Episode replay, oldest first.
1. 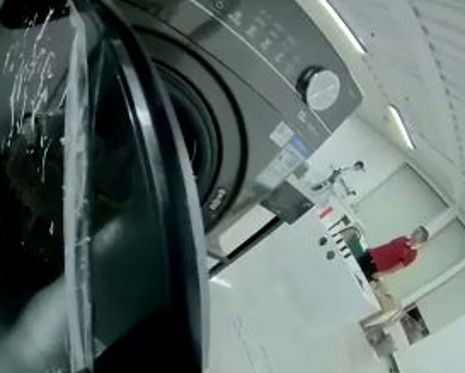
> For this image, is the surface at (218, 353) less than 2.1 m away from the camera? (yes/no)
Yes.
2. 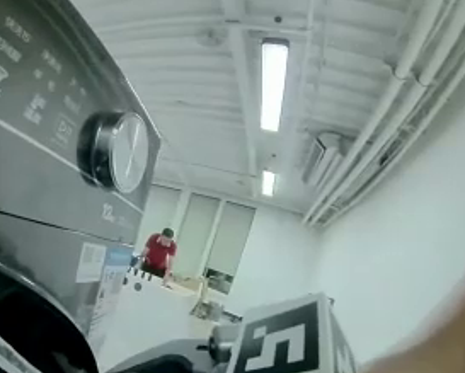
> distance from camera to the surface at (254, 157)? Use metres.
I'd say 4.17 m.
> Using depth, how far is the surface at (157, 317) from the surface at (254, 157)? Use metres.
Around 2.73 m, point to point.
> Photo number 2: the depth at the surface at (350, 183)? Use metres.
Close to 3.62 m.
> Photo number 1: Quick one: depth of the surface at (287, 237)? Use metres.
The camera is 3.26 m from the surface at (287, 237).
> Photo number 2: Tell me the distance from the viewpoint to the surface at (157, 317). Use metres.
The surface at (157, 317) sits about 2.63 m away.
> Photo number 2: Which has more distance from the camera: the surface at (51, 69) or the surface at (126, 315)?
The surface at (126, 315) sits farther back.
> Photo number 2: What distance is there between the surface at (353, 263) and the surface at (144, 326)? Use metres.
Just about 2.92 m.
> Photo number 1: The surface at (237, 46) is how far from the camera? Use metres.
It's 0.36 m away.
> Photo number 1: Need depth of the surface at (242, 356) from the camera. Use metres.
1.52 m or so.
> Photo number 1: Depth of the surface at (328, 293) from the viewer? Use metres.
Roughly 2.88 m.
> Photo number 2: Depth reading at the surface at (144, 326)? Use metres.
The surface at (144, 326) sits about 2.54 m away.
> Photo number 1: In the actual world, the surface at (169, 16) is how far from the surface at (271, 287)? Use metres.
My estimate is 2.56 m.
